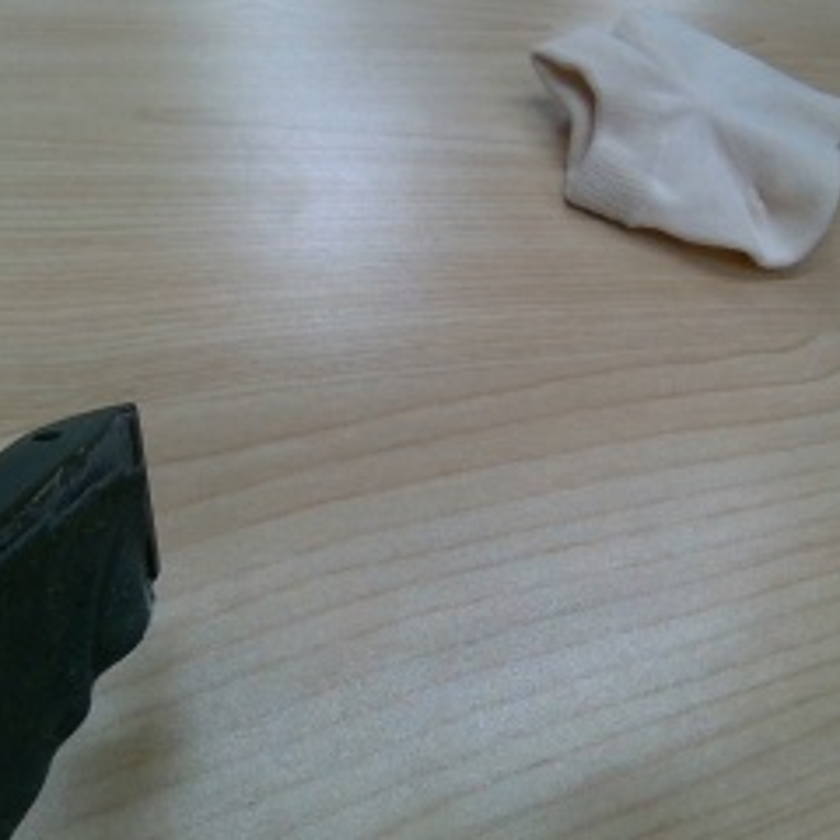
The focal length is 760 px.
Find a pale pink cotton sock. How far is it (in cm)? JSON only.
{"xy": [708, 138], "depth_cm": 20.7}
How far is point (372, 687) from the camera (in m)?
0.113
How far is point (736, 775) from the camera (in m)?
0.116
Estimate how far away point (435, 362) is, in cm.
15.6
